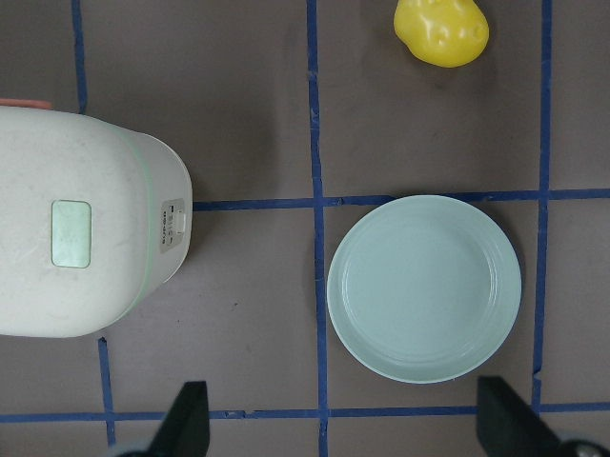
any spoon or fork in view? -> no, none
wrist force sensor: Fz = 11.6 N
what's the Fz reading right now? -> 11.6 N
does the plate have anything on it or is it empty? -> empty
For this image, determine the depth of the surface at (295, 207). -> 47.7 cm
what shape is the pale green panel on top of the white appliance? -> It's a rectangle with rounded corners.
